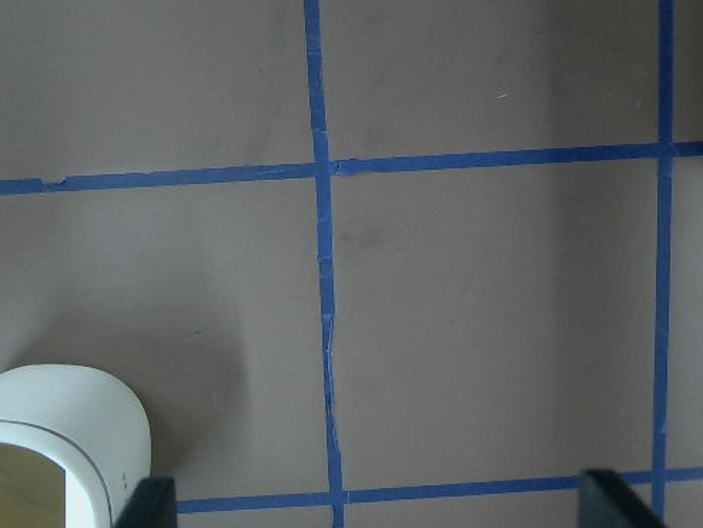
Question: Tell me how far into the scene pixel (280, 417) sits, measured from the camera. Measure in mm.
Answer: 472 mm

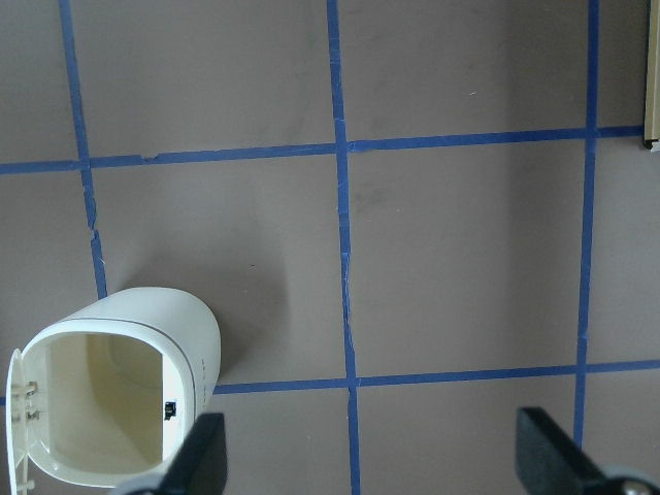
Question: Tell me how far into the scene pixel (152, 47) sits, measured from the camera. Measure in mm.
Answer: 430 mm

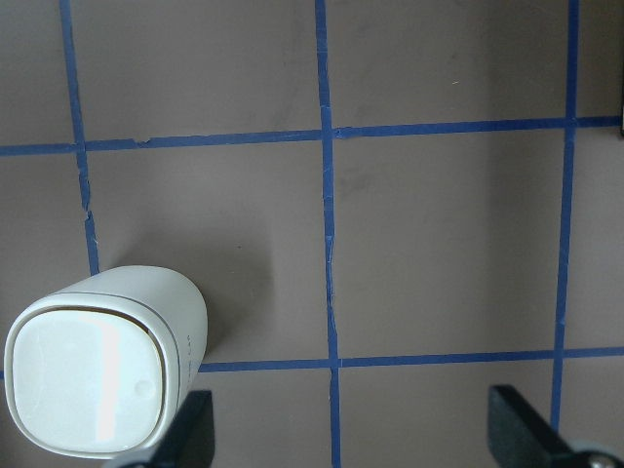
Question: Tell me how far into the scene pixel (336, 427) sits, measured from the camera. Measure in mm.
Answer: 491 mm

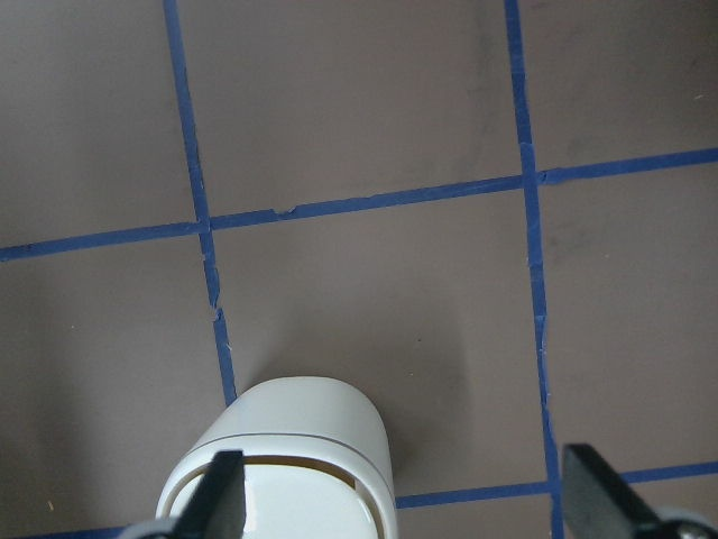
Question: Tell me how far into the scene pixel (165, 268) sits, measured from the camera. Measure in mm.
Answer: 391 mm

